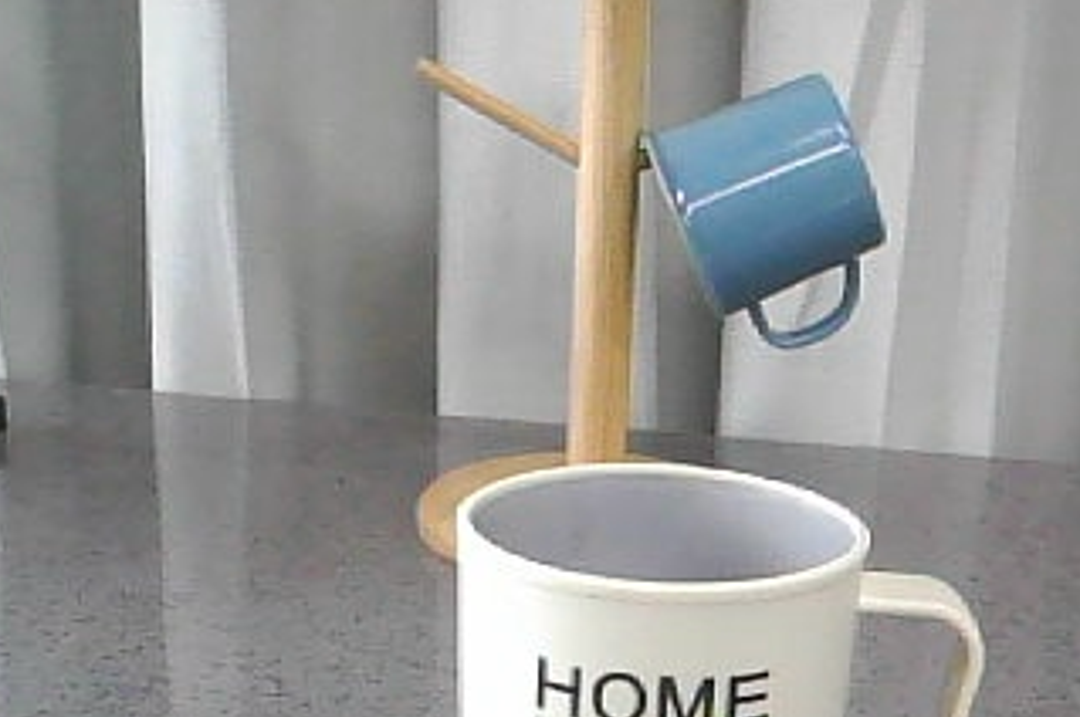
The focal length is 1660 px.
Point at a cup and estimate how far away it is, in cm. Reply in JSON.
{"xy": [763, 180], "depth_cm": 56.0}
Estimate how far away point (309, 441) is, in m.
0.714
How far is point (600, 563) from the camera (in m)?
0.375
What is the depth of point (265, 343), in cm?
78.2
